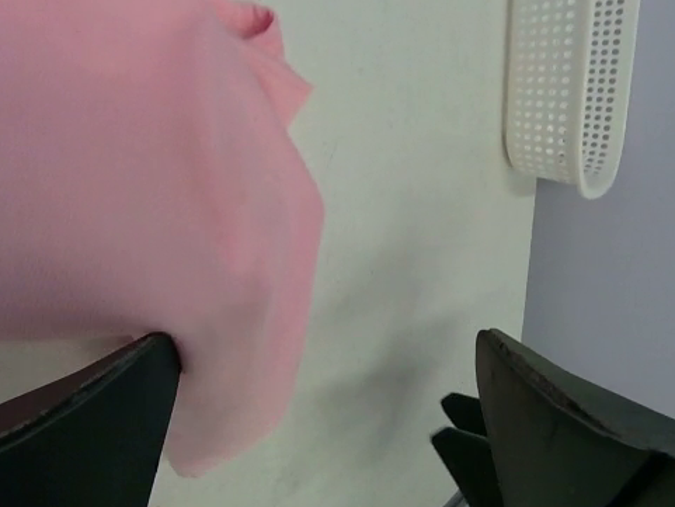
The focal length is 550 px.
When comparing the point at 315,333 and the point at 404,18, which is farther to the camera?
the point at 404,18

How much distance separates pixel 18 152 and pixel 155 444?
0.119 meters

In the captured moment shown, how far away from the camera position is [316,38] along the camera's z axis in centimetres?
33.2

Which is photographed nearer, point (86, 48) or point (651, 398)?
point (86, 48)

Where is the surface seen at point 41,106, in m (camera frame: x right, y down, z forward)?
(-0.103, -0.051, 0.195)

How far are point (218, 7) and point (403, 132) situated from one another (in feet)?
0.642

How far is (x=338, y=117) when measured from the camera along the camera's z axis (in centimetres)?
35.9

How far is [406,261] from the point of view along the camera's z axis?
0.457 meters

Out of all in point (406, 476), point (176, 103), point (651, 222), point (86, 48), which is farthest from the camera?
point (651, 222)

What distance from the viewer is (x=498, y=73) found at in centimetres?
56.4

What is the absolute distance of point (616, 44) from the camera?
0.685m

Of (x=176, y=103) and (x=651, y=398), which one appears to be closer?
(x=176, y=103)

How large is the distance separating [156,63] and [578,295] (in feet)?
2.279

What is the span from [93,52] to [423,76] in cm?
29.0

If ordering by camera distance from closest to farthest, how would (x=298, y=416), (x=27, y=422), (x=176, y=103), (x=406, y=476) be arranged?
(x=27, y=422) → (x=176, y=103) → (x=298, y=416) → (x=406, y=476)

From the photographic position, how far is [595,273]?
751mm

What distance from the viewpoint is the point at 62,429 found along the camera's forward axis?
87mm

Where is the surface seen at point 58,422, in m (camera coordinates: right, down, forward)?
(-0.044, 0.027, 0.086)

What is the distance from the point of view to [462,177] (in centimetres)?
52.7

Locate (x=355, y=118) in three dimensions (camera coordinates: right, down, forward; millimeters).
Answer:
(12, -90, 374)

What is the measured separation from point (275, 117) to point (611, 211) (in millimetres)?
595

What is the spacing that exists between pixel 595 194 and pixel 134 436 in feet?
1.989

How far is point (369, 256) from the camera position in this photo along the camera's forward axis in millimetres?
411
